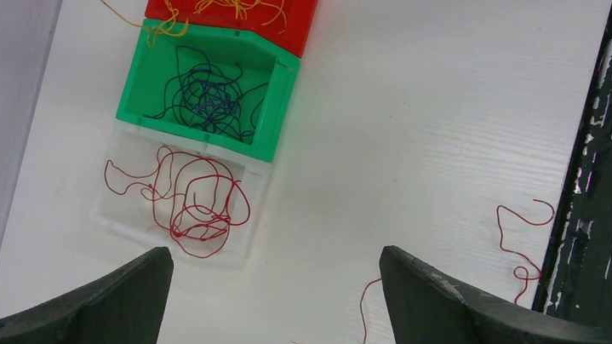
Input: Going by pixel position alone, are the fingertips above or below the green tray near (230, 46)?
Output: Below.
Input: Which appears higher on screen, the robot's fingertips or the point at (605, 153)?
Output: The point at (605, 153).
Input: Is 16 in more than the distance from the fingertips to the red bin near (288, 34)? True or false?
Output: True.
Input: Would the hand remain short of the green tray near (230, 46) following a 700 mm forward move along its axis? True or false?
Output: False.
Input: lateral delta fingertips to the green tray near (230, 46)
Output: Left by 0.050 m.
